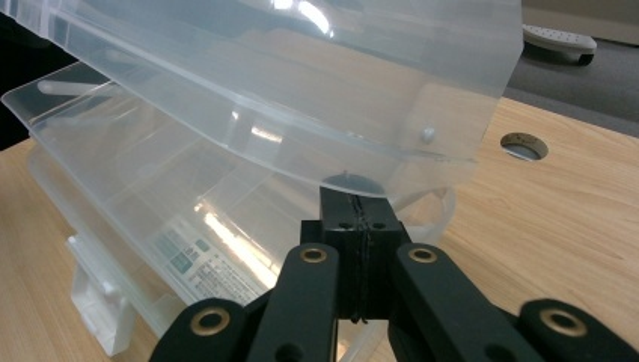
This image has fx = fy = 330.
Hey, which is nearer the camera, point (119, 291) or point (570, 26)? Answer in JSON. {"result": "point (119, 291)"}
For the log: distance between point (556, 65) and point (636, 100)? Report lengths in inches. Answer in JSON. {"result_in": 14.1}
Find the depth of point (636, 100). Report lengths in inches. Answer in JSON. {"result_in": 53.5}
